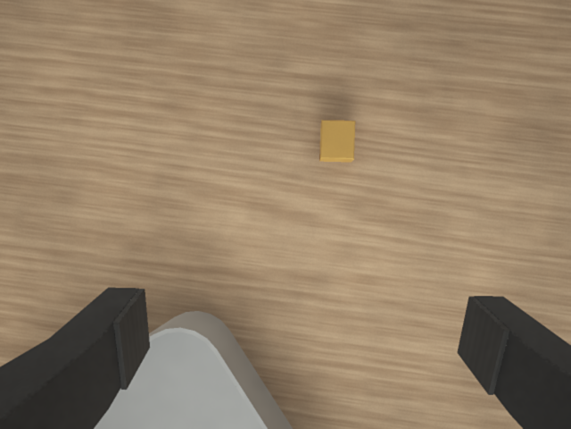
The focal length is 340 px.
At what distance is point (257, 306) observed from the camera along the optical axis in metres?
0.207

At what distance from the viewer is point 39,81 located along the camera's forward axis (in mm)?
212

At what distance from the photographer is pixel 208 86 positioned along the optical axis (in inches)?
8.16

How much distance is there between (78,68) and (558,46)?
0.938 feet

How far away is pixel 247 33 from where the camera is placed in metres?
0.206

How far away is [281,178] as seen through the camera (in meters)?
0.206

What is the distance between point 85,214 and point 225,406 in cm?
14.4

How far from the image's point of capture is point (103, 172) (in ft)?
0.691

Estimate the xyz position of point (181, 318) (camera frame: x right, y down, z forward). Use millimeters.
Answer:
(-59, 59, 195)

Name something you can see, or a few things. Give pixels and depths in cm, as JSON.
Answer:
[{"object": "block", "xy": [337, 140], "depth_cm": 19.2}]

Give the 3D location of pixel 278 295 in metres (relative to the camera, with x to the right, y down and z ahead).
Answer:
(-0.004, 0.049, 0.206)

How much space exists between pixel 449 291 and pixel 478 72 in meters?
0.129

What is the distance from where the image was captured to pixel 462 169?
0.201 m

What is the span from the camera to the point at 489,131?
0.655 ft

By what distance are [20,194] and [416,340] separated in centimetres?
25.8
